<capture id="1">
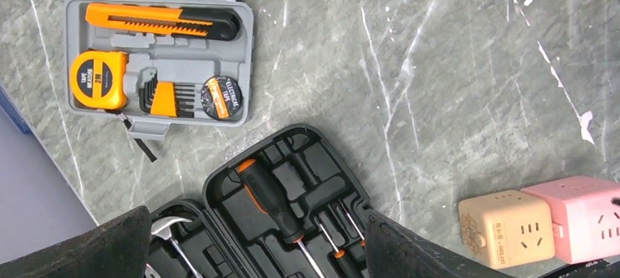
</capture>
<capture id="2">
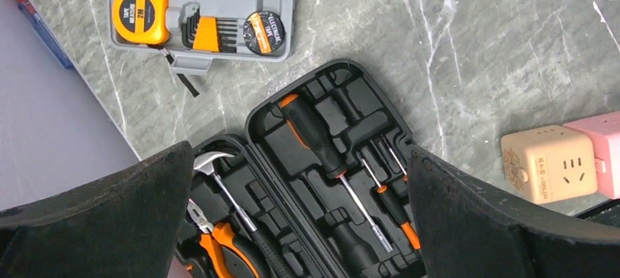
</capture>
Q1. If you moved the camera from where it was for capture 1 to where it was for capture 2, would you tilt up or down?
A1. down

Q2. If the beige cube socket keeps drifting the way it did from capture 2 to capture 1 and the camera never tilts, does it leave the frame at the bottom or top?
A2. bottom

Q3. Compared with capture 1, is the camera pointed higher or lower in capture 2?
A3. lower

